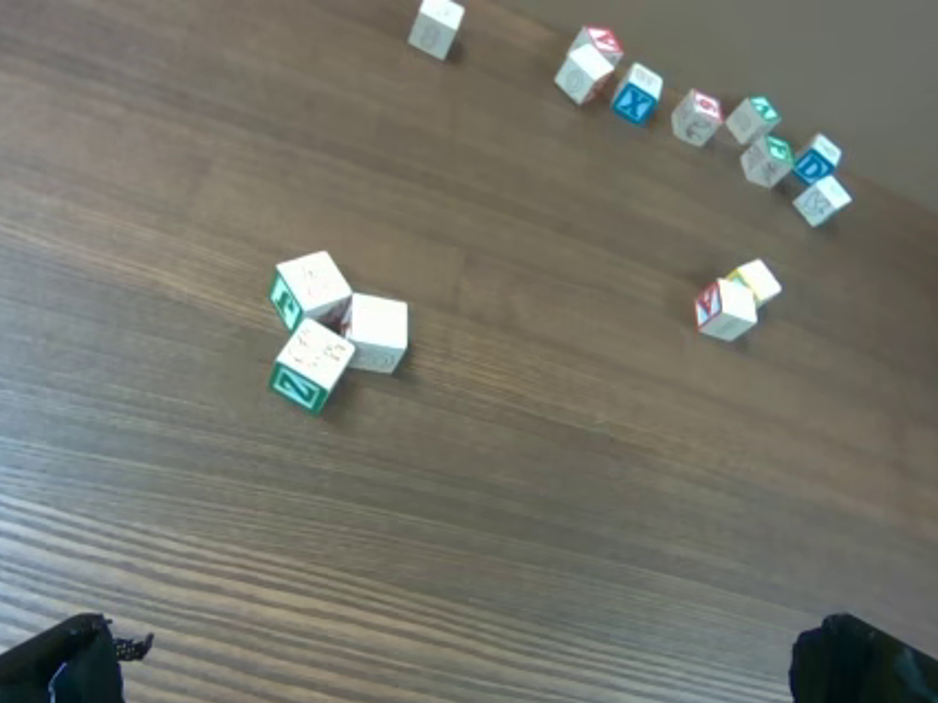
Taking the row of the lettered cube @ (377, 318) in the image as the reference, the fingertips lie below it.
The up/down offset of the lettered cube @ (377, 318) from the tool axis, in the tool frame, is 5.6 centimetres down.
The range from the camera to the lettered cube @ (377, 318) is 37.7 centimetres.
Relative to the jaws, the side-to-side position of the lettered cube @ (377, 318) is 4.9 centimetres to the left.
